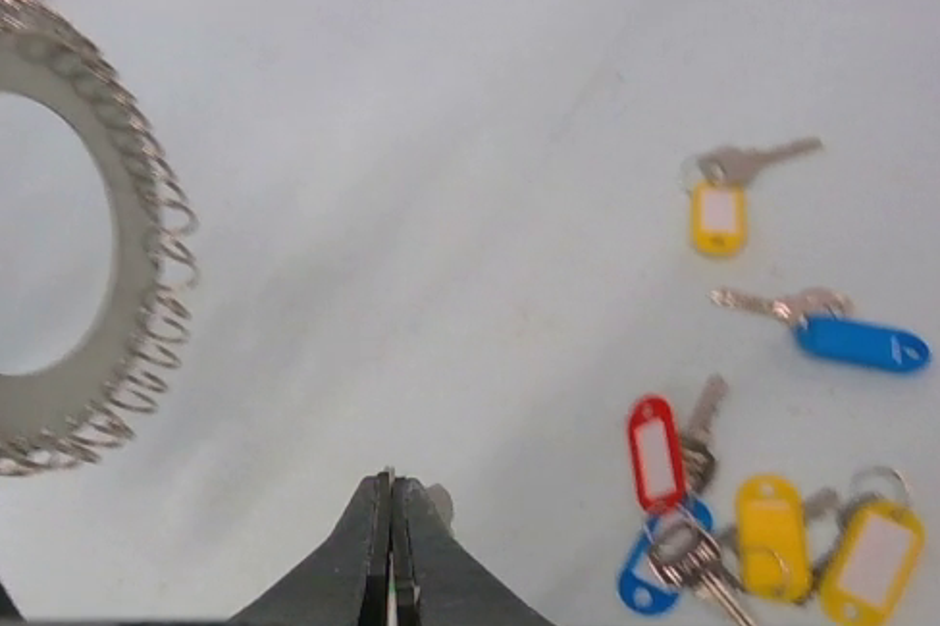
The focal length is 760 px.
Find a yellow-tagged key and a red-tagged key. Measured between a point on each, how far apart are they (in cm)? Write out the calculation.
Yellow-tagged key: at (777, 571), depth ≈ 26.1 cm
Red-tagged key: at (652, 424), depth ≈ 29.4 cm
Gap across the image ≈ 6.0 cm
Depth gap = 29.4 - 26.1 = 3.3 cm
Straight-line distance = sqrt(gap across the image^2 + depth gap^2) = sqrt(6.0^2 + 3.3^2) = 6.8 cm
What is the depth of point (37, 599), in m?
0.34
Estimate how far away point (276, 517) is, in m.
0.33
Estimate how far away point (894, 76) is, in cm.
34.9
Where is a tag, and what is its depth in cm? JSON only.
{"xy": [875, 561], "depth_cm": 25.5}
